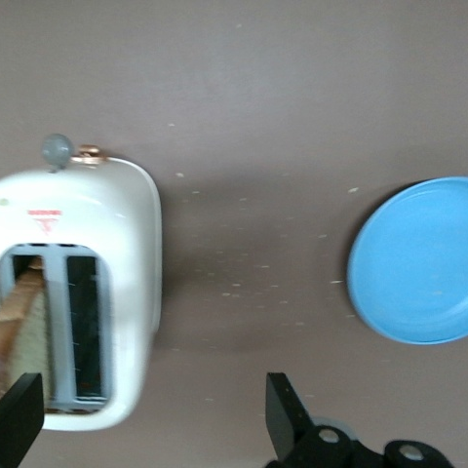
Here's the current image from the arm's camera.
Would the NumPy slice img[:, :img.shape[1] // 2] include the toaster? yes
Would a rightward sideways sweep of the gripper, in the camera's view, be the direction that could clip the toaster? no
